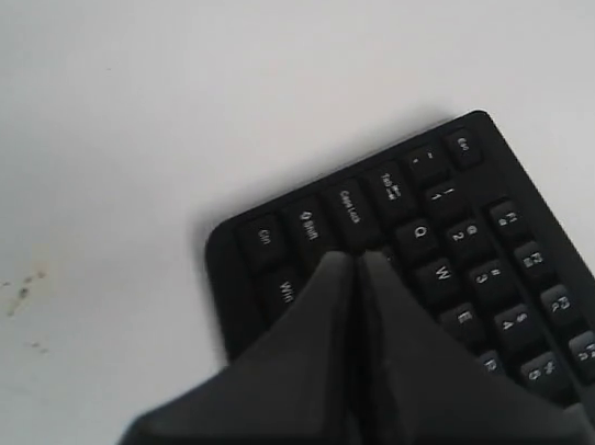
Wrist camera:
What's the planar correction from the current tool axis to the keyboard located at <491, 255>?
5.8 cm right, 3.7 cm down

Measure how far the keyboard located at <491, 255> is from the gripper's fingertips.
approximately 11.5 cm

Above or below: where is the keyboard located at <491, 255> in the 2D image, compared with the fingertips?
above

